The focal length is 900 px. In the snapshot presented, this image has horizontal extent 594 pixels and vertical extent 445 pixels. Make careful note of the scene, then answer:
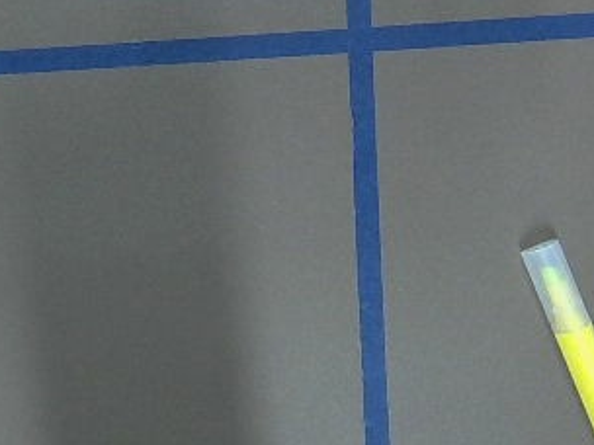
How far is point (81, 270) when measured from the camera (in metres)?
0.382

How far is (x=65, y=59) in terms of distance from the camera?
0.377 metres

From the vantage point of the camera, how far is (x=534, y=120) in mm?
370

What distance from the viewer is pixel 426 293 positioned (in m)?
0.376

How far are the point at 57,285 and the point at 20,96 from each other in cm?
8.3

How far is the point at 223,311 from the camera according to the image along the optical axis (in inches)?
14.98

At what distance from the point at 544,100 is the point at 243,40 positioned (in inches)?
4.93

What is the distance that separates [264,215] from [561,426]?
14.9cm

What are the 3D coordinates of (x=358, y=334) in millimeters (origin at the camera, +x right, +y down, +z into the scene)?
(25, 47, 379)

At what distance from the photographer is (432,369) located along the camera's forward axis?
14.90 inches

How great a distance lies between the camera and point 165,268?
1.248ft

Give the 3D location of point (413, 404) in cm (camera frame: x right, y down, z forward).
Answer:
(4.8, 7.6, 38.0)

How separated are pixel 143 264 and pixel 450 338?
0.132 metres

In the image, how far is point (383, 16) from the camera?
1.214ft

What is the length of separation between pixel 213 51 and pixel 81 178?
78 mm

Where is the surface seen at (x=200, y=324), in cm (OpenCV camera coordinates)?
(-4.1, 4.3, 38.1)

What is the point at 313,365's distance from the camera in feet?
1.248

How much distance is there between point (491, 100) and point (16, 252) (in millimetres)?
210
